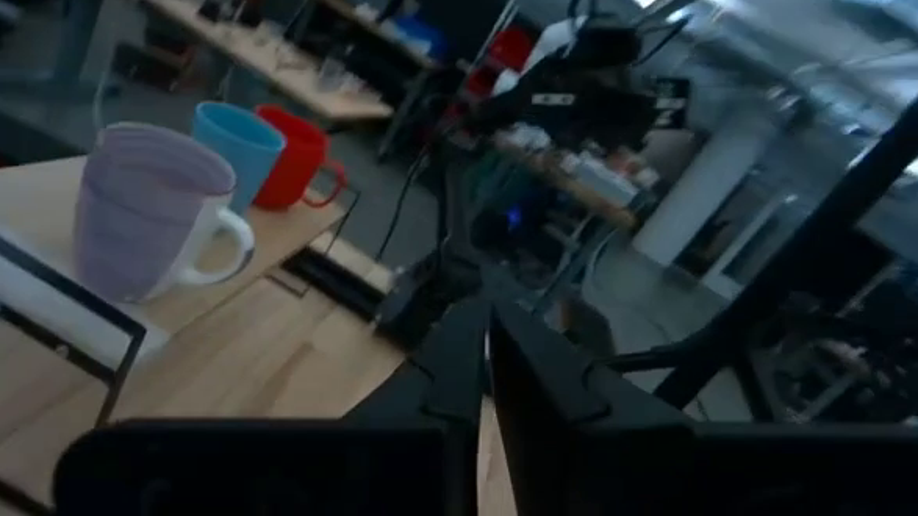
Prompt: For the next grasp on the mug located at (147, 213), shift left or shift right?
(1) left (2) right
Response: 1

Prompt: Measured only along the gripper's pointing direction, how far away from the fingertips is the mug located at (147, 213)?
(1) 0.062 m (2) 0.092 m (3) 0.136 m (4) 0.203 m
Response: 4

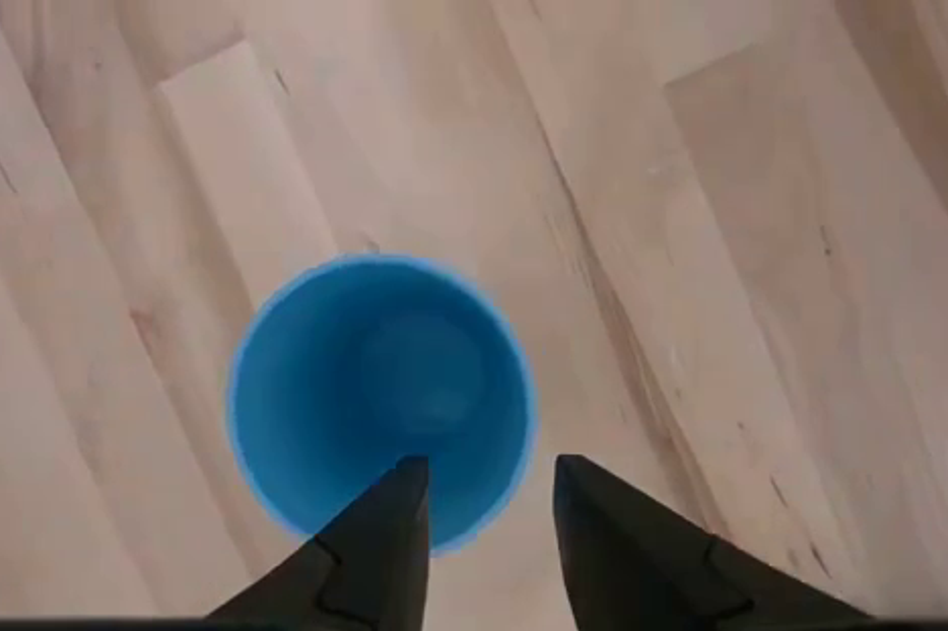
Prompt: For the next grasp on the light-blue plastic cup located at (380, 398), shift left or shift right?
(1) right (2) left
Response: 2

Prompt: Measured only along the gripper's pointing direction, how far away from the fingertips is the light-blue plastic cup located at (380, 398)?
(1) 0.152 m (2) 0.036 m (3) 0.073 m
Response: 1

